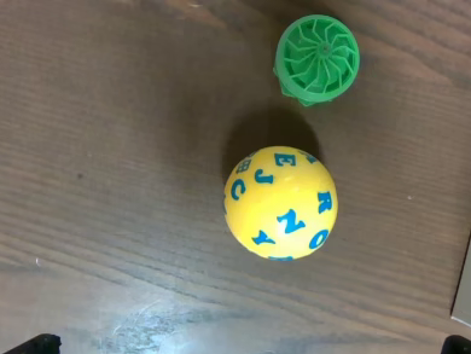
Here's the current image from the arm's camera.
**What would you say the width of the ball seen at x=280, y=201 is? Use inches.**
About 2.4in.

